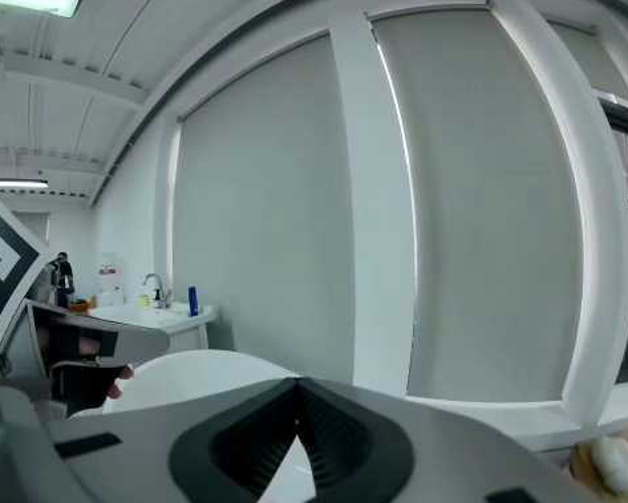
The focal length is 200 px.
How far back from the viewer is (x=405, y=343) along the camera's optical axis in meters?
0.622

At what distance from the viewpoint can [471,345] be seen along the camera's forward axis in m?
0.643

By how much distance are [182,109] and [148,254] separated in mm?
1437

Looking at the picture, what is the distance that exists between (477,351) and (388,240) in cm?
58.5

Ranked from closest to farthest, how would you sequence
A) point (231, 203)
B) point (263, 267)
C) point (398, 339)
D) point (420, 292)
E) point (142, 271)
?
point (398, 339) → point (420, 292) → point (263, 267) → point (231, 203) → point (142, 271)

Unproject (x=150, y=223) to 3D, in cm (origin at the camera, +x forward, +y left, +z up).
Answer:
(145.7, 142.0, 29.0)

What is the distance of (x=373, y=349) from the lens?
2.186 ft

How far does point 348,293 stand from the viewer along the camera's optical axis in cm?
87.8

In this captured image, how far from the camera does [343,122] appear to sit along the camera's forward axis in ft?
3.086

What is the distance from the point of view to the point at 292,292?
3.289 feet

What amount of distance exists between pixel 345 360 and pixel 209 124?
6.422 feet

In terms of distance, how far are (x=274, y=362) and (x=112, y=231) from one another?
10.285ft

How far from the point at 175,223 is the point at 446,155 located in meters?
1.925

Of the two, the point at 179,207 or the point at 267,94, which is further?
the point at 179,207

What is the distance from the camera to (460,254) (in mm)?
702

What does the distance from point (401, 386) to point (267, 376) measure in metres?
0.573

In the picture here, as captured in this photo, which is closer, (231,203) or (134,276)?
(231,203)

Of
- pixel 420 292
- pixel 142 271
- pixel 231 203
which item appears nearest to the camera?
pixel 420 292

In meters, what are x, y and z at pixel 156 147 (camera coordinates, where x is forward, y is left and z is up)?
(1.528, 1.473, 1.052)

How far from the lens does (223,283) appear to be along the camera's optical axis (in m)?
1.226

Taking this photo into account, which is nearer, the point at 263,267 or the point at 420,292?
the point at 420,292

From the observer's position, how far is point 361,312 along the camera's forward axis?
0.701 m

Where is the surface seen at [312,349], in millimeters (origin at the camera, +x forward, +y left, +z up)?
(932, 1, -492)
